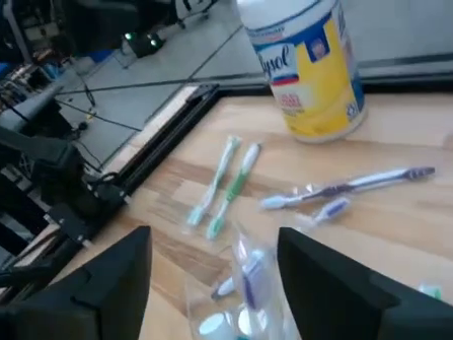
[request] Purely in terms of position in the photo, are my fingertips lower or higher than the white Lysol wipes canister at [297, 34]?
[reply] Lower.
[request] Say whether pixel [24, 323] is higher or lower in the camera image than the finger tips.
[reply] Lower.
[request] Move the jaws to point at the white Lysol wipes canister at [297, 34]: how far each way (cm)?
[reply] Right: 11.3 cm, then up: 8.3 cm.
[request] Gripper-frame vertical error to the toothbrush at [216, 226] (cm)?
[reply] Down: 15.4 cm.
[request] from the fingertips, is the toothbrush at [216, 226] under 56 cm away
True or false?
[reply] True.
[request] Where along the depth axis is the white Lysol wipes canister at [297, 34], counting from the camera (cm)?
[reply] 36.0 cm.
